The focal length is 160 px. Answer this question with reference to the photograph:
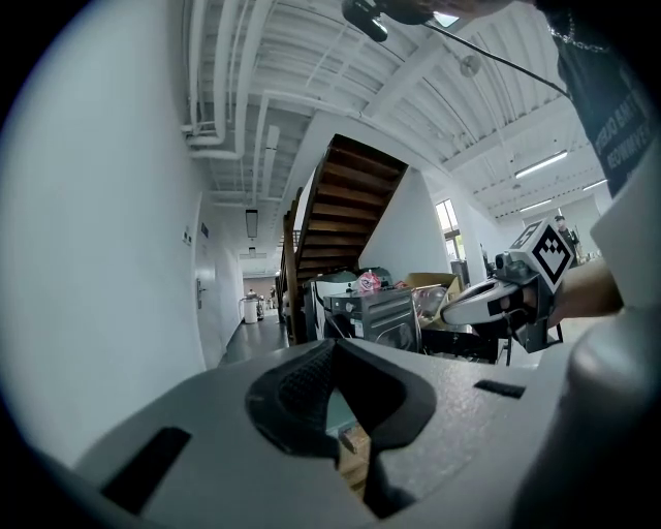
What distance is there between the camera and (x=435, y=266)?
185.6cm

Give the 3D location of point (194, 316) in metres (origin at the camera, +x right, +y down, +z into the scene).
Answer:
(-1.351, 0.525, 1.203)

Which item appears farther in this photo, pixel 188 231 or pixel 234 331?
pixel 234 331

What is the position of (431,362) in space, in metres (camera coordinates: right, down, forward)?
(0.047, 0.047, 0.060)

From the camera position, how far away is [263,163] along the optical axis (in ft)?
5.309

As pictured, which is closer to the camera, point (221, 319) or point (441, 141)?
point (441, 141)

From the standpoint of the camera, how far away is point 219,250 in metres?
2.476

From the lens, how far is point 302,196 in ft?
7.663

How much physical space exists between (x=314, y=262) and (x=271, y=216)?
4.990 feet

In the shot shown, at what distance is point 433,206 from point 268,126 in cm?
211.9

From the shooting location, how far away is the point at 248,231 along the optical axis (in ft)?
10.144

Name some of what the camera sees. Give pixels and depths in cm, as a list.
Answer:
- dark staircase (341,208): 223.2 cm

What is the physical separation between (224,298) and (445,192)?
433.9 cm

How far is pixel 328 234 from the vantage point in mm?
2583

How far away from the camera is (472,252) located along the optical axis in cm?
195.3

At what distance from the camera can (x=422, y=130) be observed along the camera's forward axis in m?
1.428

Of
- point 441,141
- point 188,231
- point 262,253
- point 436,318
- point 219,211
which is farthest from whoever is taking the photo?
point 262,253

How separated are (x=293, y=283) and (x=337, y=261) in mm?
958
